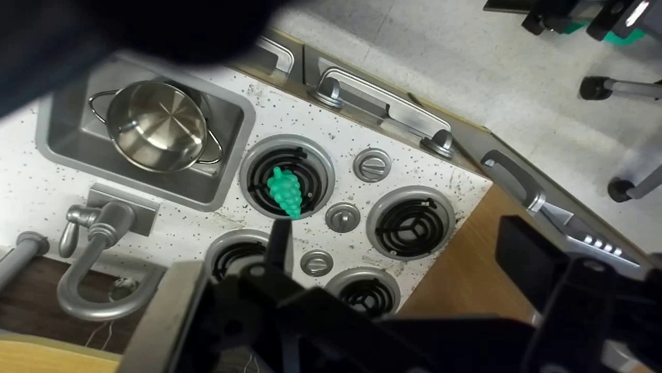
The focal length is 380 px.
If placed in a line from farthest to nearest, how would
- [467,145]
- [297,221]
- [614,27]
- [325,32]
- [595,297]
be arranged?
[325,32], [467,145], [297,221], [614,27], [595,297]

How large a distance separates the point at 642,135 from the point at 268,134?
1.24 m

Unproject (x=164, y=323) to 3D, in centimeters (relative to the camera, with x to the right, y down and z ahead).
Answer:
(-4.0, 3.3, 9.1)

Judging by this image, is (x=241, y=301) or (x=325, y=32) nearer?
(x=241, y=301)

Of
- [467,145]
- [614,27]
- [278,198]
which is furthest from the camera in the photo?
[467,145]

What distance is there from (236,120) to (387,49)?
0.64 meters

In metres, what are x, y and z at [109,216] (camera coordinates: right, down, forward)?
(-0.290, 0.039, 0.499)

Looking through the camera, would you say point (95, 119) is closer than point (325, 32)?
Yes

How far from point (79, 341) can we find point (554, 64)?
123.6 cm

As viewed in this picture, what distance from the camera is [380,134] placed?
20.37 inches

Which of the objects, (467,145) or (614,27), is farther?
(467,145)

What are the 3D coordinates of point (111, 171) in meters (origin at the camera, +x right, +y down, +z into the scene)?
(-0.301, -0.021, 0.523)

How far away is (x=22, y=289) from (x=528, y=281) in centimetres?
65.0

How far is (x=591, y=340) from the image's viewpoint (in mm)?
79

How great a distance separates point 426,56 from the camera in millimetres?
1054

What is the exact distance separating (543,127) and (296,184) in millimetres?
961

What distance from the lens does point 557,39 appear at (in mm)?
1027

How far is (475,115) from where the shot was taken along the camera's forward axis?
3.704 ft

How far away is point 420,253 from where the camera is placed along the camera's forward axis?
0.60m

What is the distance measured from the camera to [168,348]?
0.08 meters

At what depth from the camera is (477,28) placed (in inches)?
39.97

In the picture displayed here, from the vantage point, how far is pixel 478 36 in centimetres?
102.5

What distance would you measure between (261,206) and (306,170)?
0.290 feet
